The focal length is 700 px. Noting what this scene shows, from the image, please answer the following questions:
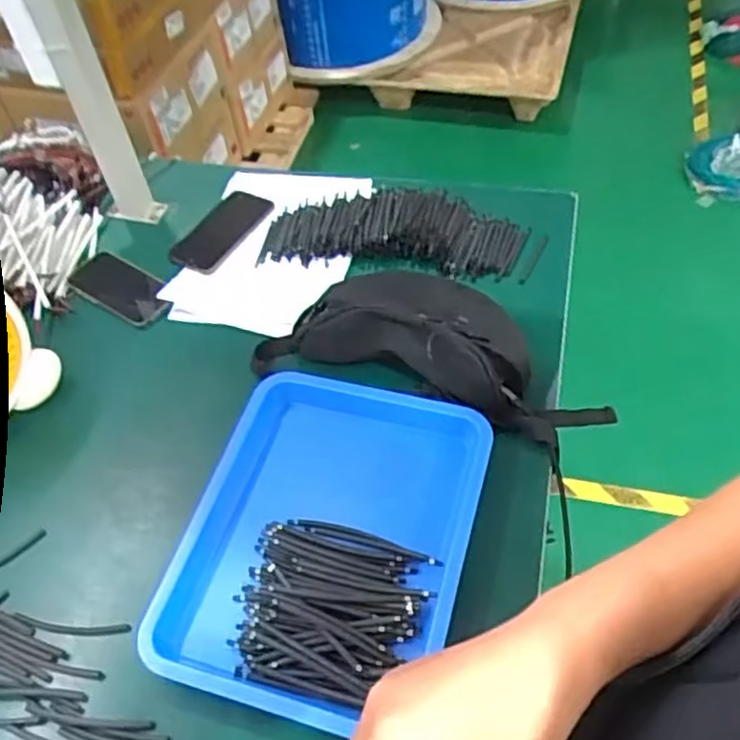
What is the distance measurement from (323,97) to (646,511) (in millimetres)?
1608

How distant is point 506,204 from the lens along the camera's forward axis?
0.966m

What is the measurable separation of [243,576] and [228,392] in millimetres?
256

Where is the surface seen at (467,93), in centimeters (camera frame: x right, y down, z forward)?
(31.9, -90.0, 229.0)

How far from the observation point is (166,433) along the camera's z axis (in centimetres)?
81.8

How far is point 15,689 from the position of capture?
0.634 metres

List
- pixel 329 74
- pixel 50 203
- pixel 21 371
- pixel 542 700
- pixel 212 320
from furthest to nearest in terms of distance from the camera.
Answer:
pixel 329 74 > pixel 50 203 > pixel 212 320 > pixel 21 371 > pixel 542 700

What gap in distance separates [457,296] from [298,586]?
14.98 inches

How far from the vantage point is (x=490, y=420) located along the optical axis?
76.4cm

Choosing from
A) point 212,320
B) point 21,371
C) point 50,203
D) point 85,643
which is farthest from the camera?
point 50,203

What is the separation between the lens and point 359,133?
2348 mm

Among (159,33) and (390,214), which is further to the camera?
(159,33)

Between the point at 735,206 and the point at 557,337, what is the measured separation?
1.421m

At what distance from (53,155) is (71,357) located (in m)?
0.405

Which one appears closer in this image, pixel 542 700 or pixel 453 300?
pixel 542 700

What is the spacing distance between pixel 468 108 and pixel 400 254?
5.030 feet

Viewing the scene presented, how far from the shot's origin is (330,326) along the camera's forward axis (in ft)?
2.578

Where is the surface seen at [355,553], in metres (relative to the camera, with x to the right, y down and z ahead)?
(-0.014, 0.176, 0.677)

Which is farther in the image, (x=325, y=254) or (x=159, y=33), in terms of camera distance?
(x=159, y=33)

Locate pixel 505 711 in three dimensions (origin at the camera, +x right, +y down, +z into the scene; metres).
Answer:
(0.057, 0.144, 0.296)

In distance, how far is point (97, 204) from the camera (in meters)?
1.042

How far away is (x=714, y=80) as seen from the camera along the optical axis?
239.9 centimetres

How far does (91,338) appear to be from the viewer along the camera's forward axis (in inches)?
34.70
